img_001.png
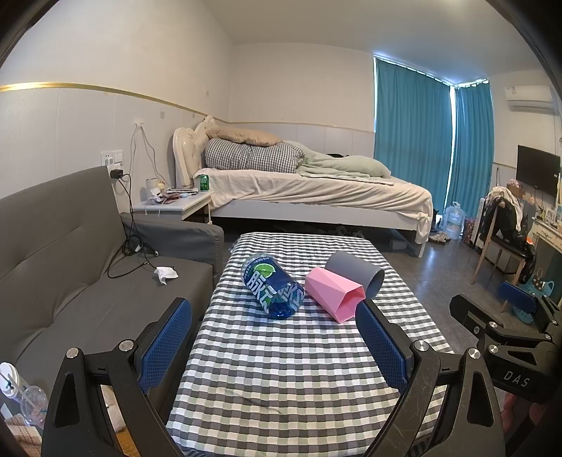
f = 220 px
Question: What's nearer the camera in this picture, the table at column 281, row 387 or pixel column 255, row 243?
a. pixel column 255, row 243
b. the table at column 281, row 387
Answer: b.

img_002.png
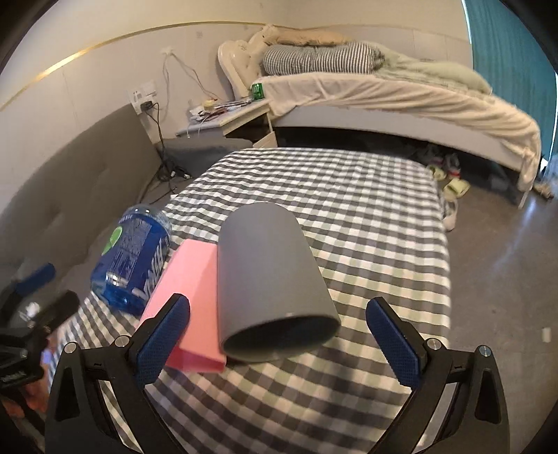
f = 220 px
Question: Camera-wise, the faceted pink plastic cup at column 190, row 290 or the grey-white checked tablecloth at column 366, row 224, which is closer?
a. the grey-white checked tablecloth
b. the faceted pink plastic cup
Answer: b.

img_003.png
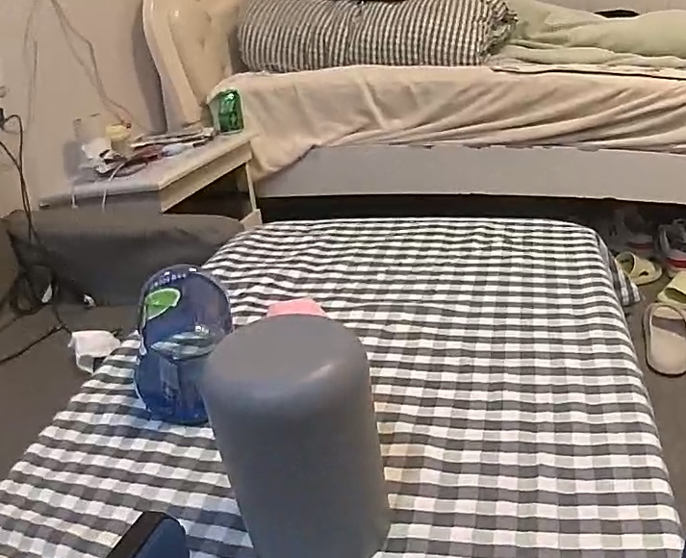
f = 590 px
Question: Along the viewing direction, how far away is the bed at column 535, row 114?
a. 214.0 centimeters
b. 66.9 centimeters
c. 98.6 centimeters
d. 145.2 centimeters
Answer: d.

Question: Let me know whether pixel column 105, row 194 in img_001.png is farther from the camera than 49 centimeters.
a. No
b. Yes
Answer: b.

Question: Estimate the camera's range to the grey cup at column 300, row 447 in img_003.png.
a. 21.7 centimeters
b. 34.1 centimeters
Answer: a.

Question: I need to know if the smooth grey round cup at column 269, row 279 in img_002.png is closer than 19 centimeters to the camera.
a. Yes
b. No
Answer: a.

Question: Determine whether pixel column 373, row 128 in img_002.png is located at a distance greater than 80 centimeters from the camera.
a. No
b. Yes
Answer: b.

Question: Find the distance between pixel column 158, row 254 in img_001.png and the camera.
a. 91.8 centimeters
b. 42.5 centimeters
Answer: a.

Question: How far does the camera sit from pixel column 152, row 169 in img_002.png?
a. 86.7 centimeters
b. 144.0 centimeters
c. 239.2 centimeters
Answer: a.

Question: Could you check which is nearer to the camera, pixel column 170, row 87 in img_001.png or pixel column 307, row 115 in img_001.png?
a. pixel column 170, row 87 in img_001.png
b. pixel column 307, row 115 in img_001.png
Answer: a.

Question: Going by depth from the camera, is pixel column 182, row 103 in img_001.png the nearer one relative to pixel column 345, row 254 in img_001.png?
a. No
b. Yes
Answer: a.

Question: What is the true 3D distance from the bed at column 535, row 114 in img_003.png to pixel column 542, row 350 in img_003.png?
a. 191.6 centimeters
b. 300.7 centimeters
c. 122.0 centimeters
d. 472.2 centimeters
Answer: c.

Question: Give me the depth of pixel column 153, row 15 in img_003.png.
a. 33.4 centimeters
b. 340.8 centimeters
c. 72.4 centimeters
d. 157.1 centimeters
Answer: d.

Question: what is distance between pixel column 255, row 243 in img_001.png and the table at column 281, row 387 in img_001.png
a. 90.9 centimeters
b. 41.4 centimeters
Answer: b.

